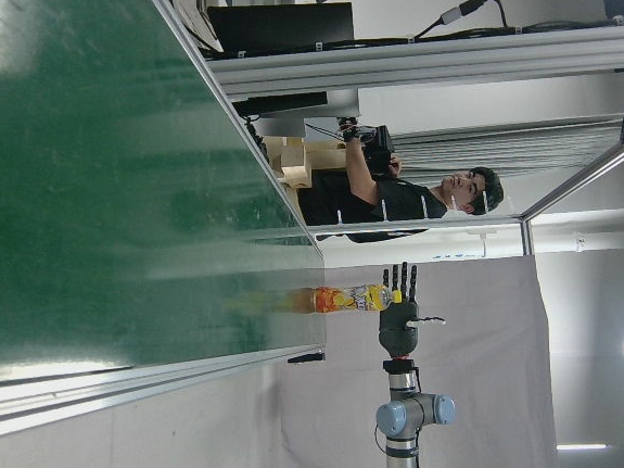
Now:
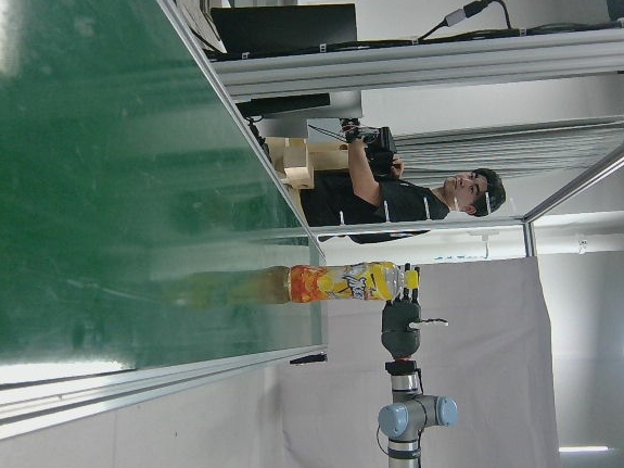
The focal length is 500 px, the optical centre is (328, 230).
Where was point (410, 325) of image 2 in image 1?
[408, 323]
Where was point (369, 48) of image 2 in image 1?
[365, 46]
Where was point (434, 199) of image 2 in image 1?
[432, 198]
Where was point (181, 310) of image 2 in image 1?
[177, 308]
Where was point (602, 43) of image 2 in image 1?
[599, 41]
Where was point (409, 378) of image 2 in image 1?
[407, 377]
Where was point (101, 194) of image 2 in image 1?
[95, 192]
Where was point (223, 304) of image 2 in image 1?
[219, 303]
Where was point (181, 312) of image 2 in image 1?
[177, 310]
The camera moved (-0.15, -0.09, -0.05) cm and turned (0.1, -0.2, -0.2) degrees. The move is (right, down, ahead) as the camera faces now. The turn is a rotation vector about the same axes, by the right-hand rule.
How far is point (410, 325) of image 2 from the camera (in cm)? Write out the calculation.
Match in image 1: (408, 323)
Lens distortion: small
Corrected for the turn = (408, 323) rotated by (-0.1, 0.2, 0.2) degrees = (409, 324)
Disparity in x = 409 - 410 = -1 px, too small to triangulate
Depth ≈ 146.8 cm
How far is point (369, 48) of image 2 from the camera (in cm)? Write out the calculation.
Match in image 1: (365, 46)
Lens distortion: small
Corrected for the turn = (365, 46) rotated by (-0.1, 0.2, 0.2) degrees = (367, 47)
Disparity in x = 367 - 369 = -2 px, too small to triangulate
Depth ≈ 73.9 cm
